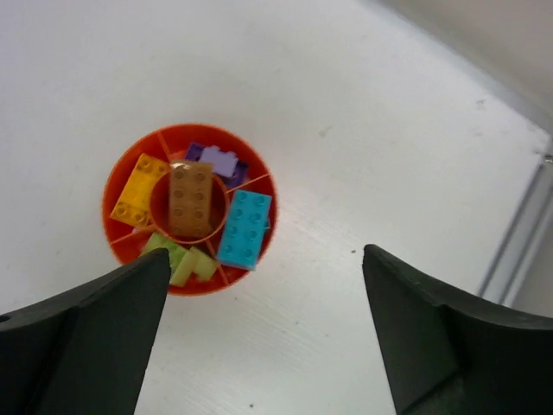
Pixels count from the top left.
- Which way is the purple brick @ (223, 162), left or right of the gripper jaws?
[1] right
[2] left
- [2] left
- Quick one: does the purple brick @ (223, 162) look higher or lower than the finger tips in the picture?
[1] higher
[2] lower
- [1] higher
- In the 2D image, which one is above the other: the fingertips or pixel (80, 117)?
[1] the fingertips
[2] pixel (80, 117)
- [2] pixel (80, 117)
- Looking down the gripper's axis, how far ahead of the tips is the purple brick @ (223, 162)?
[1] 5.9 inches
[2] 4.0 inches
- [1] 5.9 inches
